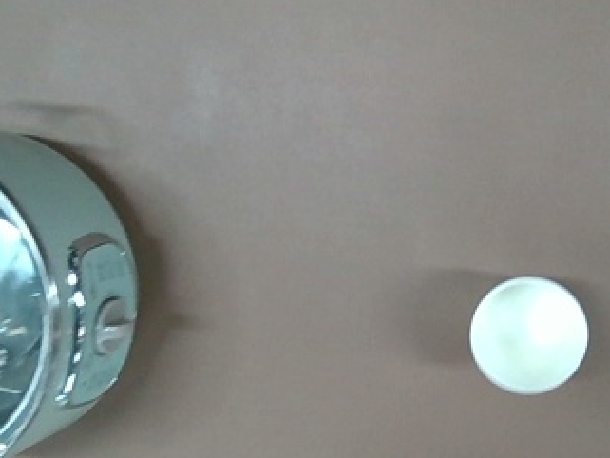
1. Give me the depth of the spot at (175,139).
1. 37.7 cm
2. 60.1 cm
2
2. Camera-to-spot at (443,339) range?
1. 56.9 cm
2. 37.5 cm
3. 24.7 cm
1
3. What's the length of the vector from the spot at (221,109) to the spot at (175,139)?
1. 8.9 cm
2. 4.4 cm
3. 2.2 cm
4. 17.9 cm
2
